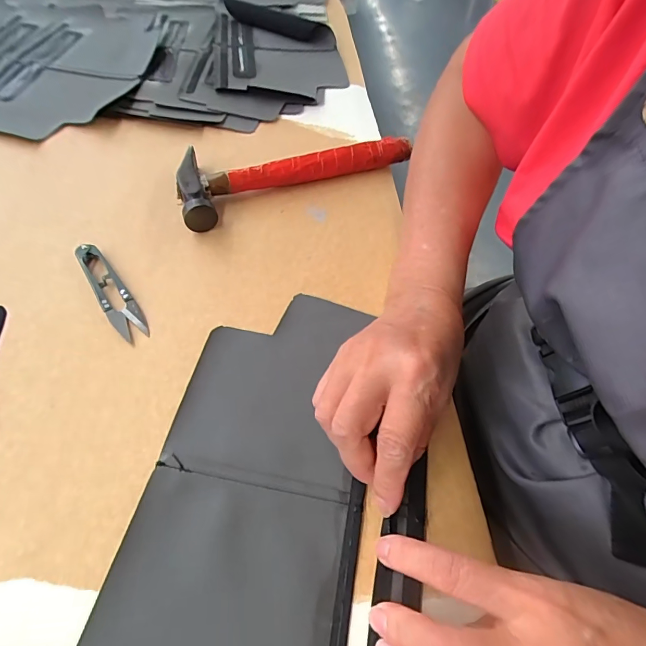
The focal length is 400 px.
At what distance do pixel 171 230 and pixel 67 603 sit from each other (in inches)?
10.95

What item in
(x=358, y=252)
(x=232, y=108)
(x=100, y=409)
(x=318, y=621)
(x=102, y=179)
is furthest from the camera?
(x=232, y=108)

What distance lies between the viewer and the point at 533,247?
9.73 inches

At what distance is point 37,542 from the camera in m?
0.22

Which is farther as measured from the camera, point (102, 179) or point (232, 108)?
point (232, 108)

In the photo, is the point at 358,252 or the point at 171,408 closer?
the point at 171,408

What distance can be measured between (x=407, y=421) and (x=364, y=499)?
6.6 centimetres

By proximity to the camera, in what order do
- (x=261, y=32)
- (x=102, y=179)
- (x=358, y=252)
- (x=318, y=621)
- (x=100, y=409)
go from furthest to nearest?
1. (x=261, y=32)
2. (x=102, y=179)
3. (x=358, y=252)
4. (x=100, y=409)
5. (x=318, y=621)

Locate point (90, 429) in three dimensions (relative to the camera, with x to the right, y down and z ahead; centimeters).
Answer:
(-14.9, 6.8, 25.7)

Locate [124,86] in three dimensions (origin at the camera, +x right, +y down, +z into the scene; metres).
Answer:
(-0.242, -0.289, 0.489)

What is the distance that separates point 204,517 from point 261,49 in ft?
1.89

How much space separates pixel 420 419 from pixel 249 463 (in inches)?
4.34

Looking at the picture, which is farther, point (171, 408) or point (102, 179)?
point (102, 179)

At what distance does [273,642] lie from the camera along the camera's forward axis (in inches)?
8.12

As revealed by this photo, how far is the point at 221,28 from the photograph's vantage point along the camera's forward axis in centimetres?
58.6

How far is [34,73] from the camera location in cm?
48.4

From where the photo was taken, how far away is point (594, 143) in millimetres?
203

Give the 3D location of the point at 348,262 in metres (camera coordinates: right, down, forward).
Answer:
(0.022, -0.053, 0.350)

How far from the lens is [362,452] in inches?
8.90

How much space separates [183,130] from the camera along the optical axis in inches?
17.45

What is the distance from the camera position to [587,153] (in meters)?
0.21

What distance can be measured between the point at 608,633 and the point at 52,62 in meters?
0.70

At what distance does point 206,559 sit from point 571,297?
0.24 meters
